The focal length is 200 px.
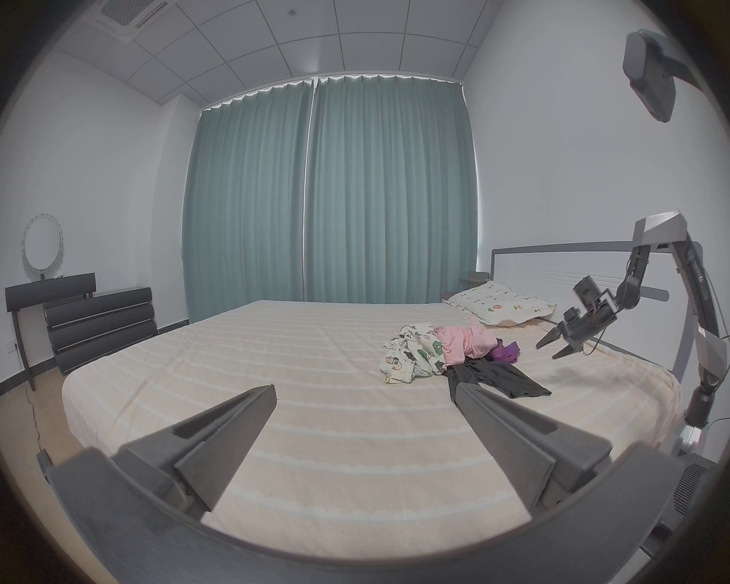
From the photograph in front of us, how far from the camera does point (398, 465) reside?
0.249 meters

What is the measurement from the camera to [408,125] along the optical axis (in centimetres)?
161.4

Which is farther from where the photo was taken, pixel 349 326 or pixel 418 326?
pixel 349 326

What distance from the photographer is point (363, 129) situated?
163.9cm

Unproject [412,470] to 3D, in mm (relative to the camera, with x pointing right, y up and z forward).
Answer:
(75, -278, 237)

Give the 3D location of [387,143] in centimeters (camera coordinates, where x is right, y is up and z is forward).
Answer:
(22.8, 145.6, 165.7)

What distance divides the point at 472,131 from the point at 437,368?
2.380 m

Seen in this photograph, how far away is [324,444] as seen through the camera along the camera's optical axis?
291 mm

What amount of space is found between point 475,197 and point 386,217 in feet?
3.037

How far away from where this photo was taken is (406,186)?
5.652 feet

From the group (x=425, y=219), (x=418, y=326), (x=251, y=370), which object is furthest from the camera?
(x=425, y=219)

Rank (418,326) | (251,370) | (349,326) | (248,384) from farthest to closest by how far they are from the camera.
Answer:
1. (349,326)
2. (418,326)
3. (251,370)
4. (248,384)

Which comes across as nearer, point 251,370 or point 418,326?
point 251,370

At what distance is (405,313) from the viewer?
1.236 m

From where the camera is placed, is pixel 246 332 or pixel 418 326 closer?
pixel 418 326

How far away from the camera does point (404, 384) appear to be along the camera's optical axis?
48.3 cm

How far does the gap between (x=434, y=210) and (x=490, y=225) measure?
1.778ft

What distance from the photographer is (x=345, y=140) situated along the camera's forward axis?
166.1cm

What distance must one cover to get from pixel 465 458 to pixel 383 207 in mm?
1856

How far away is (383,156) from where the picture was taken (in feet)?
5.508

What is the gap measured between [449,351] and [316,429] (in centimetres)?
41.0

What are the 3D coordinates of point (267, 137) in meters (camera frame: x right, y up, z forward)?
(-1.043, 1.670, 1.660)

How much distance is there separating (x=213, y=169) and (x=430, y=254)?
263.4 cm
